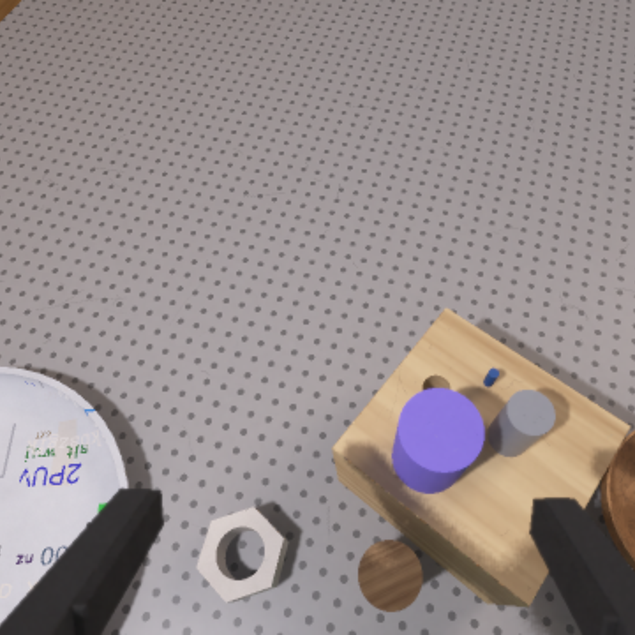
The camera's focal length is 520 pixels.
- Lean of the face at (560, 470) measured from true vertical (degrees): 90°
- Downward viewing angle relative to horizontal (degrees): 62°
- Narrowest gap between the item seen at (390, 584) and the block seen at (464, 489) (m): 0.012 m
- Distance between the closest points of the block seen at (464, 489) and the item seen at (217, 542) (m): 0.041 m
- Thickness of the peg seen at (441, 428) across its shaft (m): 0.031 m
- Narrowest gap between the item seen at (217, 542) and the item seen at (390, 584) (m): 0.040 m
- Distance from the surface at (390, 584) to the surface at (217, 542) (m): 0.105 m
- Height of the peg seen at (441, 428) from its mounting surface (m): 0.044 m
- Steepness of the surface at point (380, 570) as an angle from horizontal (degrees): 0°
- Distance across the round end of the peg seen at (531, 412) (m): 0.018 m
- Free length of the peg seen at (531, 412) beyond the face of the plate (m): 0.035 m
